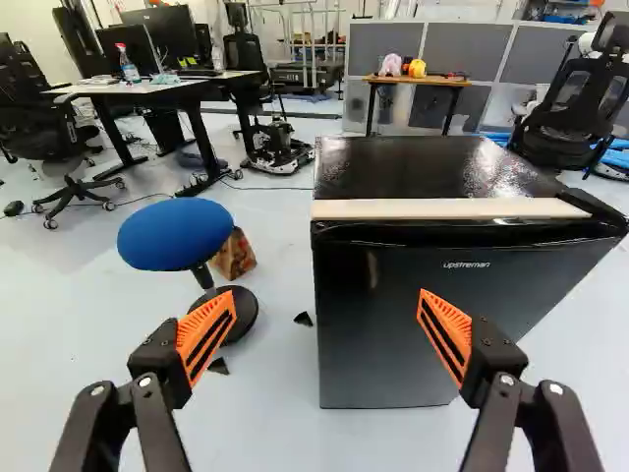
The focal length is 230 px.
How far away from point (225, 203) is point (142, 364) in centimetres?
202.8

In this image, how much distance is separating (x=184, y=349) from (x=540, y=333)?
1.413 m

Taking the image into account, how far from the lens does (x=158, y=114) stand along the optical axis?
108.41 inches

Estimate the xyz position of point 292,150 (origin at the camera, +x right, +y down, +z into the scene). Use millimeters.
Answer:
(-329, -963, 2395)

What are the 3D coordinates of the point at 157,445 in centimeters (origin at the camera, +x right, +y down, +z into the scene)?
(-5.9, 7.1, 8.0)

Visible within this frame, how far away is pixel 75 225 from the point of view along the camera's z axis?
179.8 cm

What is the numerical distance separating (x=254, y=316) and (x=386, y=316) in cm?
73.8

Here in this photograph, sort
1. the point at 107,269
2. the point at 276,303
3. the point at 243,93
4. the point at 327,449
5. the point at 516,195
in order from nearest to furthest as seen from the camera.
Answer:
the point at 516,195
the point at 327,449
the point at 276,303
the point at 107,269
the point at 243,93

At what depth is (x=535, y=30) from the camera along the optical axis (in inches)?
83.15

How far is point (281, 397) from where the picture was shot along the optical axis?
857 mm

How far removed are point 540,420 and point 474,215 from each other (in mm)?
291

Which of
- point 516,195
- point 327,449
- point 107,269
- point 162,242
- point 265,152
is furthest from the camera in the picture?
point 265,152

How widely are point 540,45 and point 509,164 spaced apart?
118.68 inches

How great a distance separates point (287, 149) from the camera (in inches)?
91.31

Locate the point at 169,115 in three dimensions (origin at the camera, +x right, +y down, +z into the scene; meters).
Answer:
(-1.900, -1.588, 2.840)

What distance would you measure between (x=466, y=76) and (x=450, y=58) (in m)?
0.264

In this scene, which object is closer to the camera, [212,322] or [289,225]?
[212,322]

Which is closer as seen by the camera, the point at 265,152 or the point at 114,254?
the point at 114,254

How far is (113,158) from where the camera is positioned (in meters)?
2.932

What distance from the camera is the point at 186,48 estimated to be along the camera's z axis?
1.653m

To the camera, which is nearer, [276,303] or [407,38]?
[276,303]

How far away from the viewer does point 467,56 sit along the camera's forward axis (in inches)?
94.62

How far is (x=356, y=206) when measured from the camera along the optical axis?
14.06 inches
